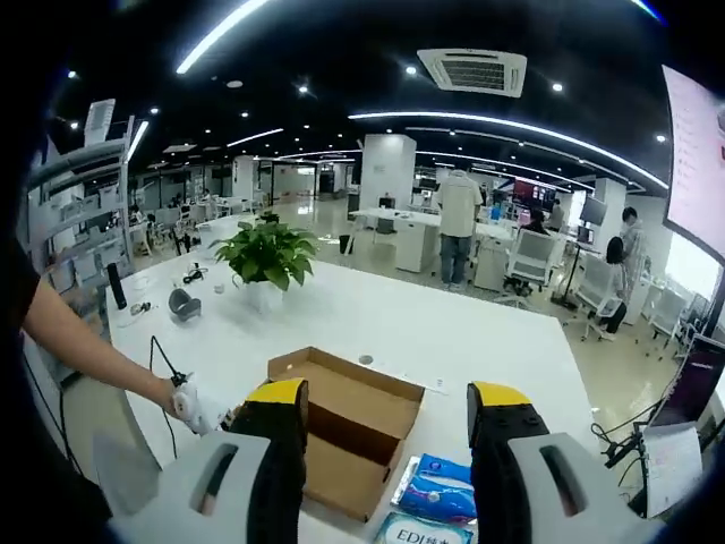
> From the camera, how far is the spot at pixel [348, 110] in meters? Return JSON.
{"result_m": 3.56}
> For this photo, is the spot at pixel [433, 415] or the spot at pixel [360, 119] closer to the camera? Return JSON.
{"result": "spot at pixel [433, 415]"}
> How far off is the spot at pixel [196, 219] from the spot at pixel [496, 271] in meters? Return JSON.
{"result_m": 6.56}
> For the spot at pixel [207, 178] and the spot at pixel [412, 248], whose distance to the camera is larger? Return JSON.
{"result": "spot at pixel [207, 178]"}
